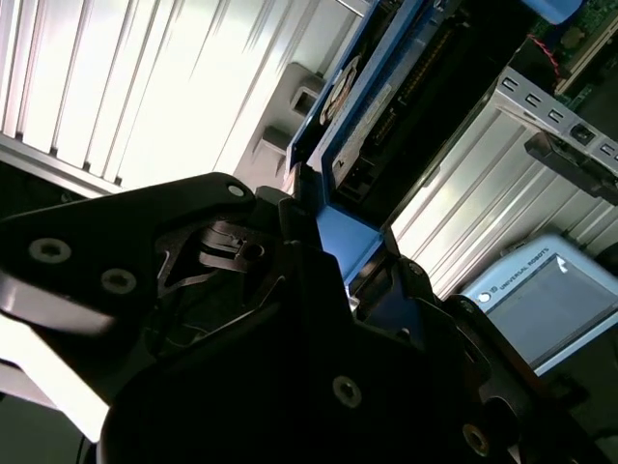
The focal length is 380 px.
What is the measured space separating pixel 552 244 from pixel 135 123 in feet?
1.771

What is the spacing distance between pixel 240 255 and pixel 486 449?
0.073 meters

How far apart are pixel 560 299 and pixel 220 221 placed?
59.3cm

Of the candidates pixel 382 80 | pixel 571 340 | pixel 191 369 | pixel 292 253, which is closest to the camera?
pixel 191 369

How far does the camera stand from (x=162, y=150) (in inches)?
18.11

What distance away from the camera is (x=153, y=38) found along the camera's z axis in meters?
0.397

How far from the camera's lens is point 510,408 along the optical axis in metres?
0.099

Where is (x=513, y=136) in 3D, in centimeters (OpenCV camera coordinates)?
(24.6, -11.2, 45.4)

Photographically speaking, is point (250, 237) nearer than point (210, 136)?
Yes

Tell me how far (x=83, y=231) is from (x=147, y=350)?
0.026 metres

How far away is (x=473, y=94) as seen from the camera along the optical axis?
0.116 m

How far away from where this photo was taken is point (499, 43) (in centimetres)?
11.0

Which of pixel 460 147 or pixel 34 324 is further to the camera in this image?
pixel 460 147

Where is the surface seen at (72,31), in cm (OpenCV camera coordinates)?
(-24.5, -20.7, 39.3)

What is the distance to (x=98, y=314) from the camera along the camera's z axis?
6.2cm

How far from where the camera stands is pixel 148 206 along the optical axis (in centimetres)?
8.7

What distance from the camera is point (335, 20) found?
38.9 centimetres

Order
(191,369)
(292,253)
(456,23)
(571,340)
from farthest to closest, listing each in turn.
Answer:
(571,340)
(456,23)
(292,253)
(191,369)

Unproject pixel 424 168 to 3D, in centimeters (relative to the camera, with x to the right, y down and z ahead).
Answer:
(3.9, -2.0, 12.7)

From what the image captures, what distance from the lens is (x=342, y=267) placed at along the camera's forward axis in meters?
0.134

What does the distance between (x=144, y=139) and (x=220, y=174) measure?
15.43 inches

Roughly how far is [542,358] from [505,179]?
0.319 m
